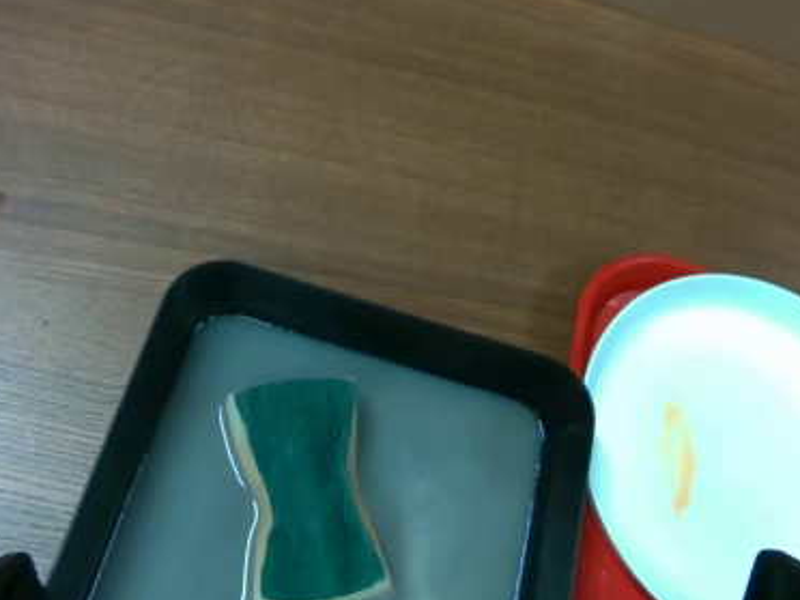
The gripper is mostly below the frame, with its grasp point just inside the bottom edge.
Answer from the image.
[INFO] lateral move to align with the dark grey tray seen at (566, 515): Right by 7 centimetres.
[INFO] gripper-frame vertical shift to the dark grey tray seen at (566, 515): Down by 12 centimetres.
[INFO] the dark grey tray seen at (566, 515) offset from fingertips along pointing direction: 16 centimetres.
